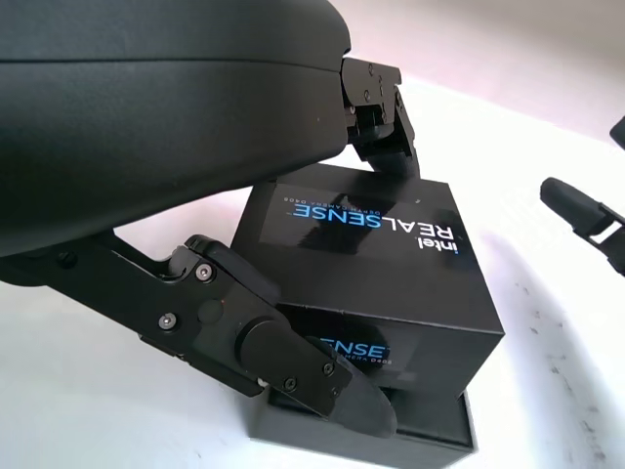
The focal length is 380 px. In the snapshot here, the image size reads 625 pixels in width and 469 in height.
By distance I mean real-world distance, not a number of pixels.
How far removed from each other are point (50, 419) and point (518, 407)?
23.8 centimetres

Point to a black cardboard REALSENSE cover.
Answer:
(365, 259)

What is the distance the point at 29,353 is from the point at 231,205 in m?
0.139

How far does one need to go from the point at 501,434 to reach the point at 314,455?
0.353ft

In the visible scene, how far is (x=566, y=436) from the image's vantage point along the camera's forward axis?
21.4 centimetres

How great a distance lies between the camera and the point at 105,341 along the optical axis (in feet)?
0.606

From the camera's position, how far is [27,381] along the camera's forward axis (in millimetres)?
167

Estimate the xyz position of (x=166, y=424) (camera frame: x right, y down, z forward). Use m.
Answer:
(-0.064, 0.085, 0.168)

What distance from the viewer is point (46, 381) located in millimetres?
168

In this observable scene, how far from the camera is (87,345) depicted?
0.181 meters

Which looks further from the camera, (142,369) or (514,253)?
(514,253)

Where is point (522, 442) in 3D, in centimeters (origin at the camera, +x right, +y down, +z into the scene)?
(11.5, 11.4, 20.6)

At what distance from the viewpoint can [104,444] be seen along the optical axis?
6.22 inches

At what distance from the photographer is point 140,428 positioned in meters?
0.165

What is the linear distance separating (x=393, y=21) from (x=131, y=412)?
473 millimetres

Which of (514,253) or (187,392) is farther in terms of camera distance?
(514,253)

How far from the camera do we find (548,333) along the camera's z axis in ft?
0.864
